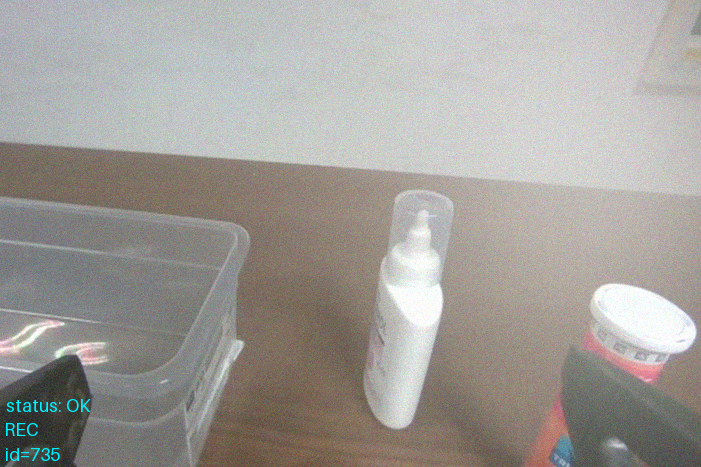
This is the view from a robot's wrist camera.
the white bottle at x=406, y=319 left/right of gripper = Right.
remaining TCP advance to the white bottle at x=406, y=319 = 11.8 centimeters.
